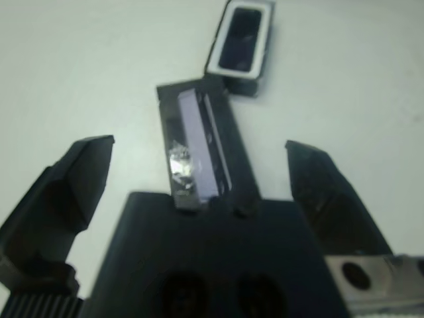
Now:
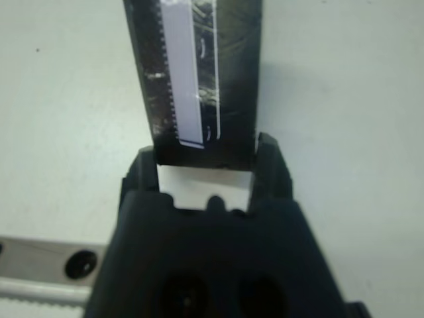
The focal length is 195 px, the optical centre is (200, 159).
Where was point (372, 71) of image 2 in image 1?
[364, 82]
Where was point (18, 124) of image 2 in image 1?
[86, 80]
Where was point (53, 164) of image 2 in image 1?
[106, 110]
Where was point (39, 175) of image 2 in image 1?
[93, 116]
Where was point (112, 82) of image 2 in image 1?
[164, 63]
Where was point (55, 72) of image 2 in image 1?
[123, 51]
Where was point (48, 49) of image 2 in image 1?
[121, 36]
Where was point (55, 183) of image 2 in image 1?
[105, 123]
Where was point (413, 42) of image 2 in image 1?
[400, 67]
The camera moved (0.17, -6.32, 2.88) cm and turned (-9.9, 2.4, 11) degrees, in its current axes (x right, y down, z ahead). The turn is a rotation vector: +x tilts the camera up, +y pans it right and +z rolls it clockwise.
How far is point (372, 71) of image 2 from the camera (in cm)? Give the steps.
Same point in image 1: (364, 82)
Lens distortion: small
With the camera's turn undone = (364, 82) rotated by (9.9, -2.4, -11) degrees = (344, 11)
Disparity in y = 11 - 71 = -60 px
Pixels from centre = 11 - 159 = -148 px
Depth = (focal length * move down - pixels from centre * move ahead) / disparity = (195 * (-6.32) - (-148) * 2.88) / (-60) = (-1232.4 - (-426.24)) / (-60) = -806.16 / (-60) = 13.4 cm
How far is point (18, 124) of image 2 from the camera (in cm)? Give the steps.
Same point in image 1: (86, 80)
Lens distortion: small
With the camera's turn undone = (86, 80) rotated by (9.9, -2.4, -11) degrees = (47, 62)
Disparity in y = 62 - 124 = -62 px
Pixels from centre = 62 - 159 = -97 px
Depth = (focal length * move down - pixels from centre * move ahead) / disparity = (195 * (-6.32) - (-97) * 2.88) / (-62) = (-1232.4 - (-279.36)) / (-62) = -953.04 / (-62) = 15.4 cm
